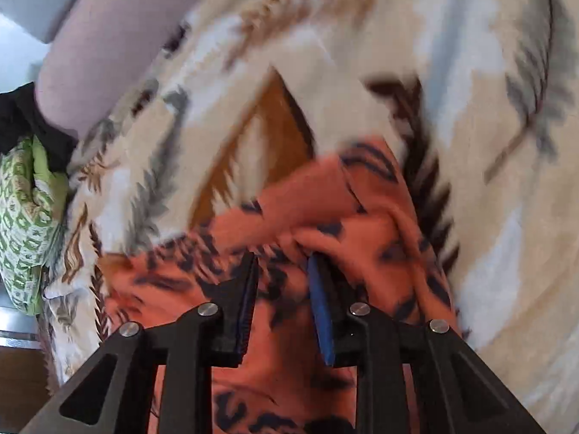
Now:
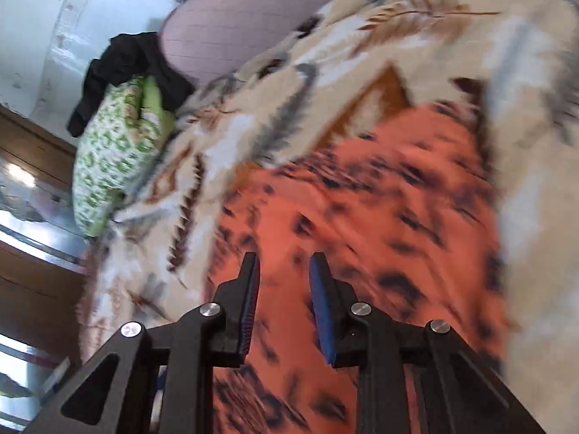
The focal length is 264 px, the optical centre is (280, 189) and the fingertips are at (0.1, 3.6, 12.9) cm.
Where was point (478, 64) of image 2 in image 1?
[404, 51]
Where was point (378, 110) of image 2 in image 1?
[262, 148]
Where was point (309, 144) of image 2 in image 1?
[189, 206]
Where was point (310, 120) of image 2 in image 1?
[185, 171]
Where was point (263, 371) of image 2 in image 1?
out of view
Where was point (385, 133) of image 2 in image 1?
[276, 202]
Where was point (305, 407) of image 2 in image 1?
out of view
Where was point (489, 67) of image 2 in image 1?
[421, 53]
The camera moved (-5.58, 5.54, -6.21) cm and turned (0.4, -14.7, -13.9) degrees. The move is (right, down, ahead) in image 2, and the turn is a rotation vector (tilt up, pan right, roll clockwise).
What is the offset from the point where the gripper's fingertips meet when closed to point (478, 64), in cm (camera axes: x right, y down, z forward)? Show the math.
Match in image 1: (404, 51)
Lens distortion: too large to triangulate
Depth ≈ 17.3 cm
Right of the camera ≈ 18.4 cm
Down from the camera ≈ -11.6 cm
Offset = (right, down, depth) - fingertips = (18.4, -11.6, 17.3) - (0.1, 3.6, 12.9) = (18.3, -15.2, 4.4) cm
Between the fingers? no
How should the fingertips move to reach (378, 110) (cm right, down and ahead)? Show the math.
Match in image 1: (262, 148)
Lens distortion: too large to triangulate
Depth ≈ 24.7 cm
Right of the camera ≈ 9.9 cm
Down from the camera ≈ -8.1 cm
Offset = (right, down, depth) - fingertips = (9.9, -8.1, 24.7) - (0.1, 3.6, 12.9) = (9.8, -11.7, 11.8) cm
Between the fingers? no
